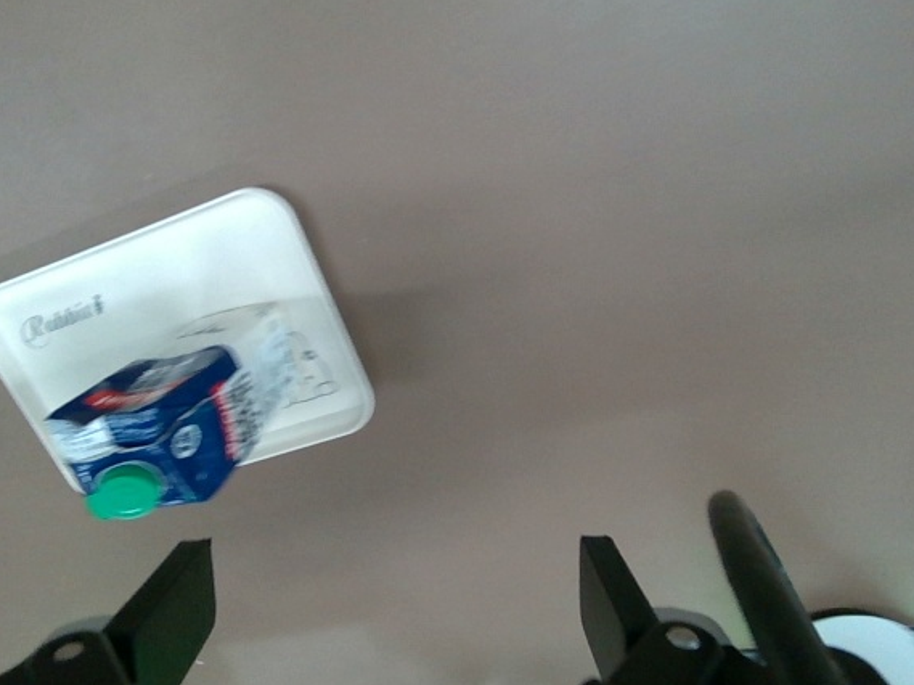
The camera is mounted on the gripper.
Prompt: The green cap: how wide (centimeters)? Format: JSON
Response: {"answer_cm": 3.3}

